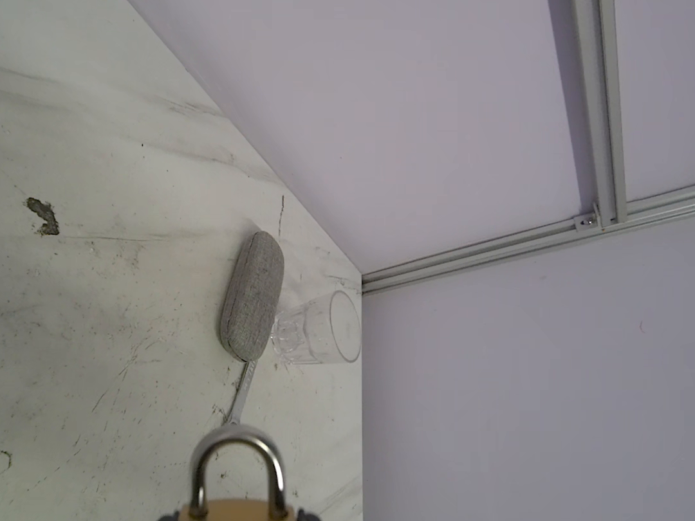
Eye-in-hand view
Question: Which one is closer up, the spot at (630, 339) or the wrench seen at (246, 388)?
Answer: the wrench seen at (246, 388)

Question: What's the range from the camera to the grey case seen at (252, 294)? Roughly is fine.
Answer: 47 cm

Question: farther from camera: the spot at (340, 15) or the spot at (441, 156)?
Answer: the spot at (441, 156)

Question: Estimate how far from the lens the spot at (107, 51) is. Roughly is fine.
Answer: 40 cm

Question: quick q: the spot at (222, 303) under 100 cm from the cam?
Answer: yes

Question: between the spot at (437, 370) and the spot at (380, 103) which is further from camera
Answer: the spot at (437, 370)

